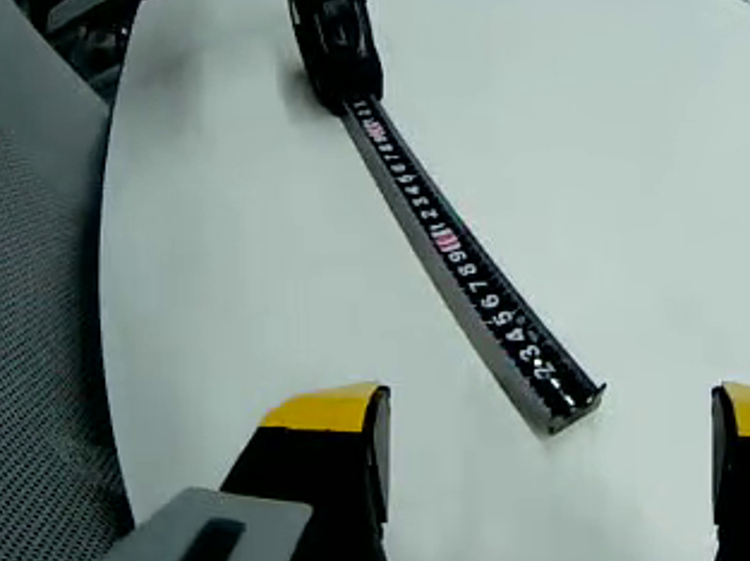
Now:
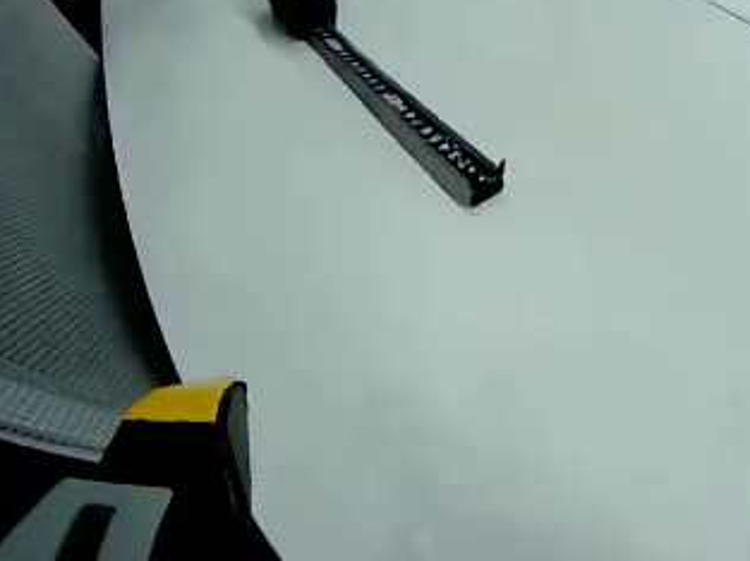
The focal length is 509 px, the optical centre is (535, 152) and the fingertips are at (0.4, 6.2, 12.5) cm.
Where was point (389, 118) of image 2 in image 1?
[408, 219]
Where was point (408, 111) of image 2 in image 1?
[430, 210]
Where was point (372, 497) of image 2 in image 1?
out of view
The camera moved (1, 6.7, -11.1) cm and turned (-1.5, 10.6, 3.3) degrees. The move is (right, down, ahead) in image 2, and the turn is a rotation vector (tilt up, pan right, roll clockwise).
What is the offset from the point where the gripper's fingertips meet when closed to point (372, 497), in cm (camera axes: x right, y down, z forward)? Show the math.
In image 1: out of view, so can't triangulate
Estimated depth ≈ 17.3 cm
Right of the camera ≈ -6.9 cm
Down from the camera ≈ 14.8 cm
From the fingertips = (right, down, depth) - fingertips = (-6.9, 14.8, 17.3) - (0.4, 6.2, 12.5) = (-7.3, 8.6, 4.8) cm
Would the fingertips close on that exact spot? no
